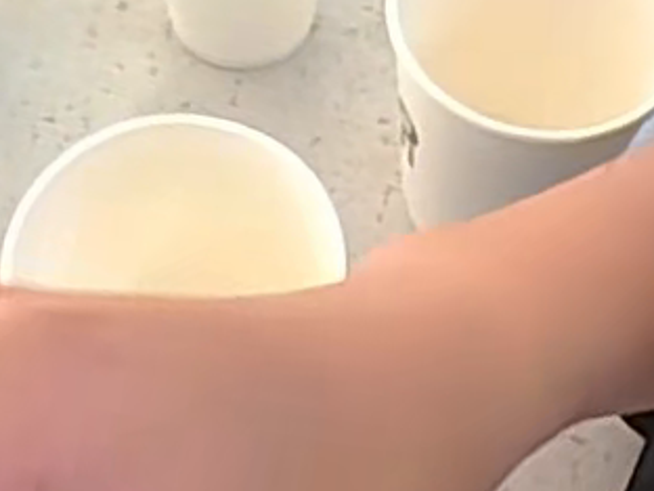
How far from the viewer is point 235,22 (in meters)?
0.493

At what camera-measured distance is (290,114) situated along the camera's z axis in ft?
1.597

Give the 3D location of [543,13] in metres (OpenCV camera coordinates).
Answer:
(0.069, -0.074, 0.415)

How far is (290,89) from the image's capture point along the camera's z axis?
0.490 meters

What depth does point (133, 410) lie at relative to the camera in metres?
0.157

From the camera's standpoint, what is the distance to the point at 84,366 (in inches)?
6.10

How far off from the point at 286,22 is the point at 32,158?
0.109m

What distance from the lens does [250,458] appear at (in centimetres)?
16.4

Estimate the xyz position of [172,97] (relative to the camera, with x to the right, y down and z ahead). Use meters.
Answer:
(-0.058, -0.056, 0.490)

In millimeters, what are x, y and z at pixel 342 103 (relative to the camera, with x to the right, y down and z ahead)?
(6, -53, 487)

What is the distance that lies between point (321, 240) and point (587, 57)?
13.0 centimetres

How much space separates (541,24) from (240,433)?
28.3 cm

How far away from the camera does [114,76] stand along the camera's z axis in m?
0.489

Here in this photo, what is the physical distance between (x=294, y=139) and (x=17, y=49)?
111mm

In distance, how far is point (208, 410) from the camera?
0.161 meters

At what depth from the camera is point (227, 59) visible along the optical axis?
0.492m
